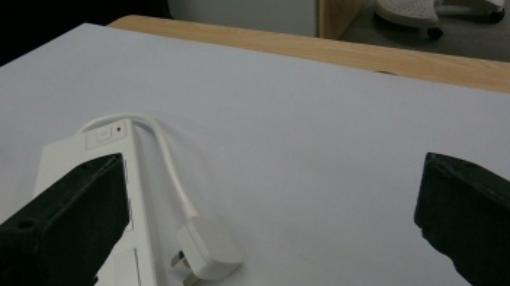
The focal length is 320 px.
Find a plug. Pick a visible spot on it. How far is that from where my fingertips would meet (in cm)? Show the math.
Where the fingertips would meet: pixel (268, 161), depth ≈ 11.2 cm
Plug: pixel (211, 256), depth ≈ 17.8 cm
Ahead = object depth - fingertip depth = 17.8 - 11.2 = 6.6 cm
Right of the fingertips ≈ -2.7 cm
Down from the fingertips ≈ 5.7 cm
Straight-line distance = √(ahead² + right² + down²) = √(6.6² + (-2.7)² + 5.7²) = 9.1 cm
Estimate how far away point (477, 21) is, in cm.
162.6
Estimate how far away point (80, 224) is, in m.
0.069
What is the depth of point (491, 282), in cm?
7.0
